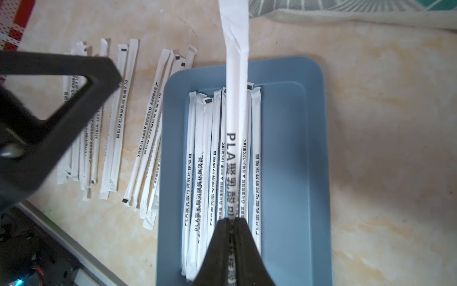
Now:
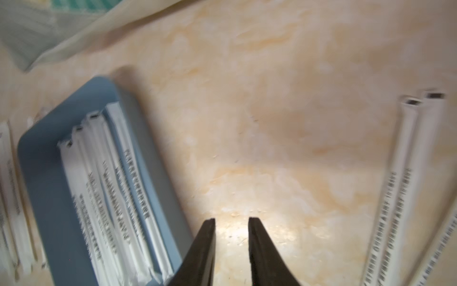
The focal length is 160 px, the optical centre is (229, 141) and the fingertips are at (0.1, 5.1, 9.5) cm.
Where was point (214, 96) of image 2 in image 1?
[407, 139]
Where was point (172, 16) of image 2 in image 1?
[390, 29]
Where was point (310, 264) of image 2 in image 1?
out of view
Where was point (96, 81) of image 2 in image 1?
[297, 60]
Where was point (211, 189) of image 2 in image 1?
[358, 232]
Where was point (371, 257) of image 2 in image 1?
out of view
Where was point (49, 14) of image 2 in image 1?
out of view
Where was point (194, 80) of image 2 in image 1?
[387, 110]
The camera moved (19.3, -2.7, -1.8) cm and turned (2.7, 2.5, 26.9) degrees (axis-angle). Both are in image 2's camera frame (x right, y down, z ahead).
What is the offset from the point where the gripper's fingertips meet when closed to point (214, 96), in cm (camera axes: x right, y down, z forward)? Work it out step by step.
In image 1: (407, 139)
Lens distortion: small
With the camera's turn undone = (407, 139) rotated by (-2.7, -2.5, -26.9) degrees = (373, 72)
Shift in x = 373 - 214 = 159 px
Pixels from centre = 373 - 229 = 144 px
Depth = (focal length × move right - pixels from centre × move ahead) / shift = (160 × 19.3 - 144 × (-1.8)) / 159 = (3088 - (-259.2)) / 159 = 3347.2 / 159 = 21.1 cm
Right of the camera ≈ -1.9 cm
Down from the camera ≈ -5.5 cm
Offset = (right, down, depth) - fingertips = (-1.9, -5.5, 21.1) - (0.1, 5.1, 9.5) = (-2.0, -10.6, 11.6) cm
Between the fingers? no
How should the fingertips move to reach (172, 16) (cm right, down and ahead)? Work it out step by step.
In image 1: (390, 29)
Lens distortion: small
With the camera's turn undone = (390, 29) rotated by (-2.7, -2.5, -26.9) degrees = (311, -11)
Shift in x = 311 - 172 = 139 px
Pixels from centre = 311 - 229 = 82 px
Depth = (focal length × move right - pixels from centre × move ahead) / shift = (160 × 19.3 - 82 × (-1.8)) / 139 = (3088 - (-147.6)) / 139 = 3235.6 / 139 = 23.3 cm
Right of the camera ≈ -8.3 cm
Down from the camera ≈ -16.9 cm
Offset = (right, down, depth) - fingertips = (-8.3, -16.9, 23.3) - (0.1, 5.1, 9.5) = (-8.4, -22.0, 13.8) cm
Between the fingers? no
